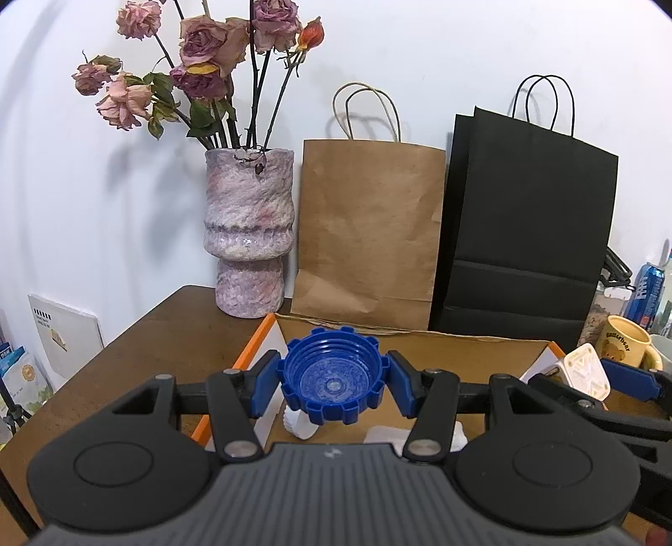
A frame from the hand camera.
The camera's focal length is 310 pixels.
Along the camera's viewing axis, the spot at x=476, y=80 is 15.1 in out.
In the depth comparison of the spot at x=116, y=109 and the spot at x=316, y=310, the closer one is the spot at x=116, y=109.
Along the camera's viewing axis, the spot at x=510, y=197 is 13.7 in out.
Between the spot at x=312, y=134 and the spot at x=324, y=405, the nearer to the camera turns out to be the spot at x=324, y=405.
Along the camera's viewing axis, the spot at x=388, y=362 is 5.5 in out.
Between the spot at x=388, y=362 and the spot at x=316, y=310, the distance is 13.1 in.
